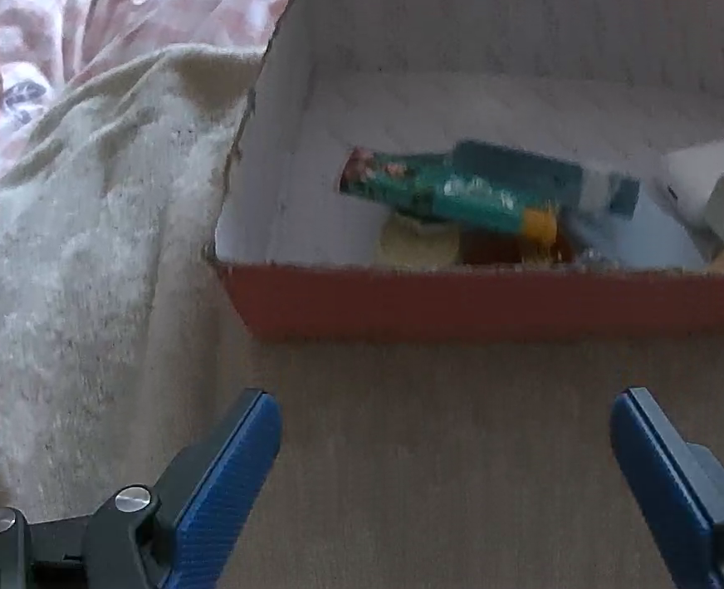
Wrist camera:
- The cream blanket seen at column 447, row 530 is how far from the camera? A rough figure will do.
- 0.15 m
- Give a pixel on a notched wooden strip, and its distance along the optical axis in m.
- Can't see any notched wooden strip
